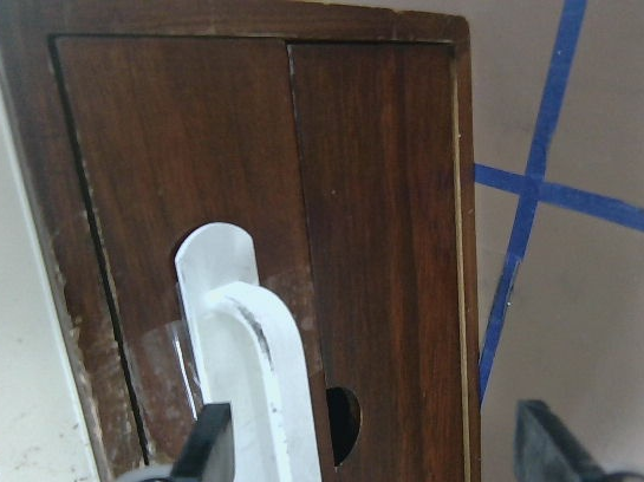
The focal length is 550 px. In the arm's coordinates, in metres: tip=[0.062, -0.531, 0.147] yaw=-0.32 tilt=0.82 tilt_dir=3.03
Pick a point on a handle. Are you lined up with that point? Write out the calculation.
Handle: at (280, 467)
Spot straight below the gripper: (597, 284)
Offset right in the image ≈ -0.027 m
Offset up in the image ≈ -0.026 m
Image right, in the arm's axes = (cos(yaw), sin(yaw)) = (cos(-0.32), sin(-0.32)) = (0.949, -0.315)
Image up, in the arm's axes = (-sin(yaw), cos(yaw)) = (0.315, 0.949)
Move = offset right × image right + offset up × image up = -0.027 × (0.949, -0.315) + (-0.026) × (0.315, 0.949) = (-0.034, -0.016) m
Goal = tip + move = (0.062, -0.531) + (-0.034, -0.016) = (0.028, -0.547) m
Distance to move = √((-0.034)² + (-0.016)²) = 0.038 m
Lined up (within 0.02 m)? 0.038 ≥ 0.02, so no
